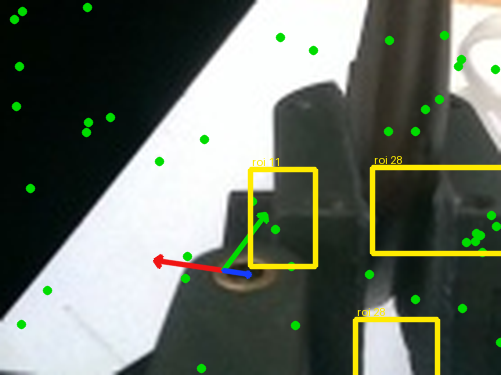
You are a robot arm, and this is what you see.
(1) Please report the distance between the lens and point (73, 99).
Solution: The z-distance from the camera to point (73, 99) is 125 cm.
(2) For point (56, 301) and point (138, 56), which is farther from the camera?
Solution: Of the pair point (56, 301) and point (138, 56), the one farther out is point (138, 56).
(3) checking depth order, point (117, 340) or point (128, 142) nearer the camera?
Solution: Of point (117, 340) and point (128, 142), the one in front from the camera's view is point (117, 340).
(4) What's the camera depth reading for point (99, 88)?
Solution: From the look of it, point (99, 88) is 127 cm from the camera.
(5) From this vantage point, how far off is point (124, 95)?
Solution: The estimated depth of point (124, 95) from the camera is 131 cm.
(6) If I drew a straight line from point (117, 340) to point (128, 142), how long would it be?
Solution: The distance separating point (117, 340) and point (128, 142) is roughly 86 cm.
